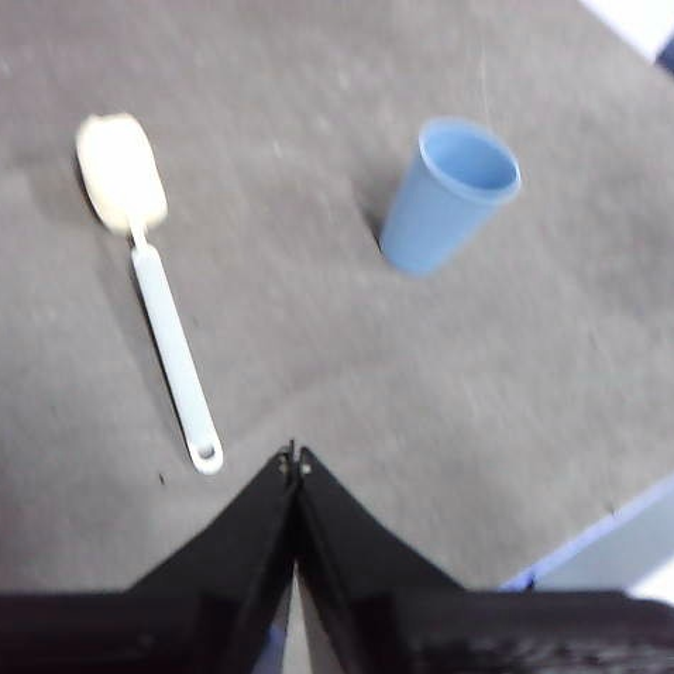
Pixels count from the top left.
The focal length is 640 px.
Left/right offset of the cup brush seen at (x=150, y=275) with respect to the end effector? (Unit: centimetres) Roughly is fine.
10 centimetres to the left, roughly.
How far forward of the tool tip is the cup brush seen at (x=150, y=275), along the tool axis? (Unit: centimetres) Roughly is fine.
Around 31 centimetres forward.
